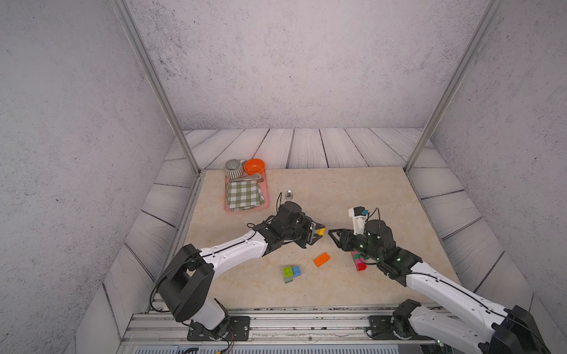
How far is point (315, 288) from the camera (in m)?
0.837
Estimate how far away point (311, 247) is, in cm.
94.6
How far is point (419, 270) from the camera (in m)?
0.547
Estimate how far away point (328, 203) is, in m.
1.092
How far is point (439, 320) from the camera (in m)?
0.570
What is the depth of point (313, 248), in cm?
94.0
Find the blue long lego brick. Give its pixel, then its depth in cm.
(296, 270), 82.5 cm
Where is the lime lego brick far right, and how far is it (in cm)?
(287, 271), 80.3 cm
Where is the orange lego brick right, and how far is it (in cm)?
(321, 260), 90.2 cm
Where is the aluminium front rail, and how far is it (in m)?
(340, 322), 0.769 m
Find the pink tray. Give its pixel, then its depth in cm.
(264, 185), 115.7 cm
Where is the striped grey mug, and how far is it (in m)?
(232, 167), 1.227 m
